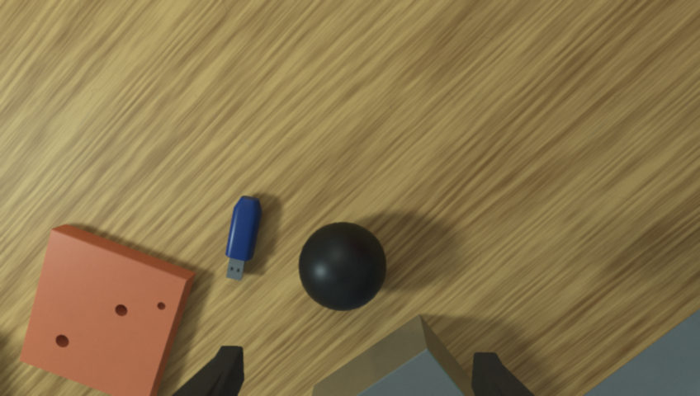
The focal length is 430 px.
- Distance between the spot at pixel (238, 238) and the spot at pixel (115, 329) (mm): 88
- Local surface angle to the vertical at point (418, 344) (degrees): 0
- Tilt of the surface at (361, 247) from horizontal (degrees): 50
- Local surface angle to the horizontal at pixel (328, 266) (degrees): 23
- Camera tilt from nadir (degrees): 11
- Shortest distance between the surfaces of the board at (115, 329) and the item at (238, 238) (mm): 20
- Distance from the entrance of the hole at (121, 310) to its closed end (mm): 6
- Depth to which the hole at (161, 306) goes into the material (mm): 3
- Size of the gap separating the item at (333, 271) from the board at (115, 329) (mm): 63
